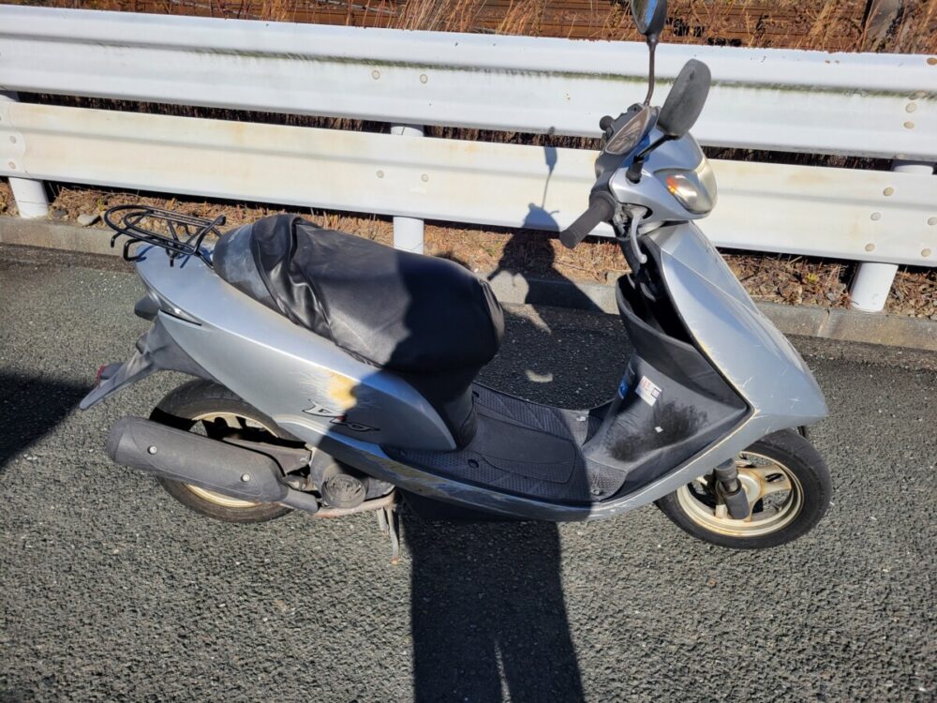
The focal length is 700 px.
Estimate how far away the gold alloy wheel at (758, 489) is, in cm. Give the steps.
Edges: (659, 502), (803, 501)
Actual size: about 34.3 cm
Size in pixels = sqrt((803 - 659)^2 + (502 - 501)^2) = 144 px
Depth = focal length * actual size / size in pixels = 700 * 34.3 / 144 = 166.7 cm
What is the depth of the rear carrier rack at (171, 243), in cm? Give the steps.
Edges: (102, 214), (225, 224)
Actual size: about 24.0 cm
Size in pixels = sqrt((225 - 102)^2 + (224 - 214)^2) = 123 px
Depth = focal length * actual size / size in pixels = 700 * 24.0 / 123 = 136.6 cm
